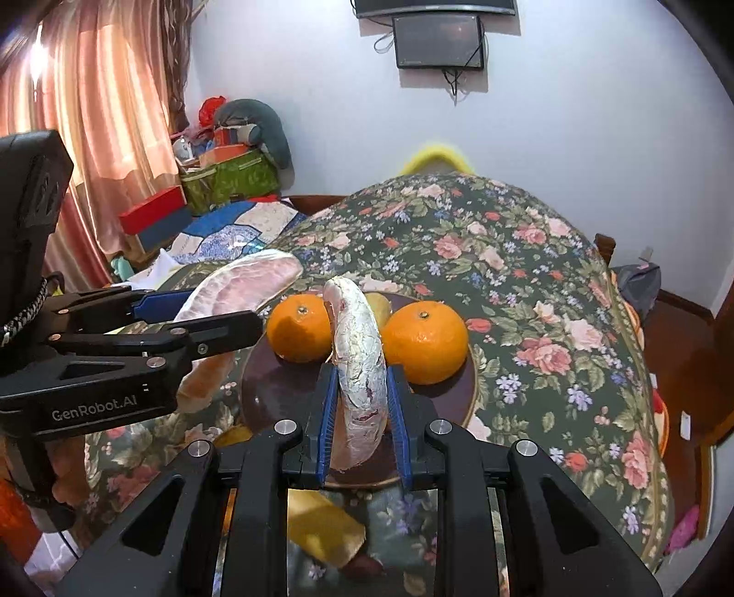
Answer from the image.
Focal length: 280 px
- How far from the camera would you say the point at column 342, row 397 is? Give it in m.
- It's 0.111 m away.
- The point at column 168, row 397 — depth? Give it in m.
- About 0.075 m from the camera.
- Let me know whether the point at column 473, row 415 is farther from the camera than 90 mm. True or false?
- True
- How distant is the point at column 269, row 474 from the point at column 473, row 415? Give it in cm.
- Somewhere around 17.8 cm.
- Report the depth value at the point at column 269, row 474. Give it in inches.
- I'd estimate 2.3 in.
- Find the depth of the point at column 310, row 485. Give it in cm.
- Roughly 6.6 cm from the viewpoint.
